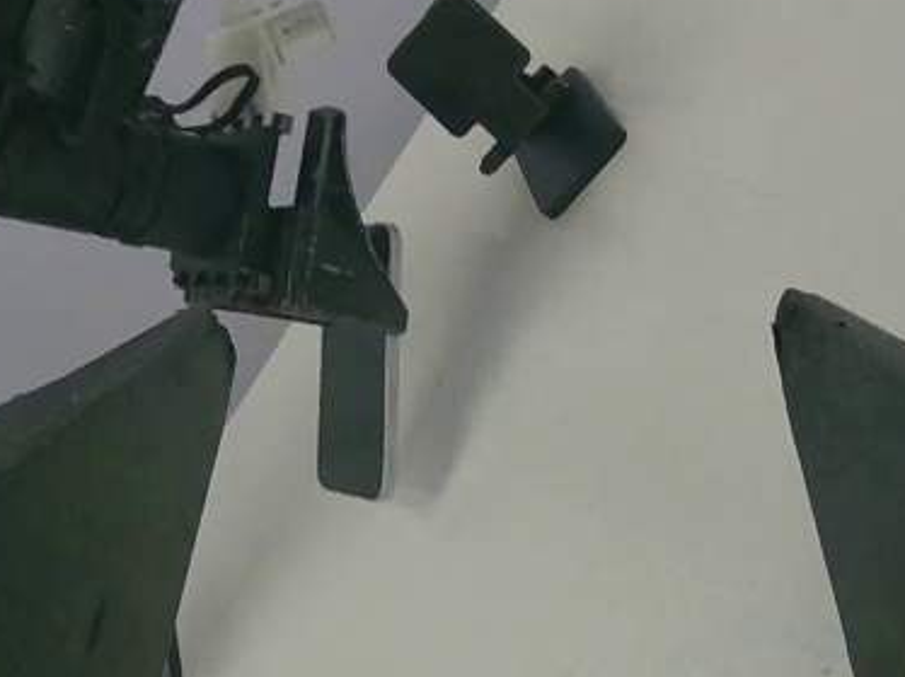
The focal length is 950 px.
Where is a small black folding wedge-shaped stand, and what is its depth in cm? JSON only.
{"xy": [458, 61], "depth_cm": 55.5}
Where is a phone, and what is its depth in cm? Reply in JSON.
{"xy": [356, 392], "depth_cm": 50.8}
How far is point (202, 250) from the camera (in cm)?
43.2
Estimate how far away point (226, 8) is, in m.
0.459
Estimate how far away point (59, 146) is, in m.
0.383
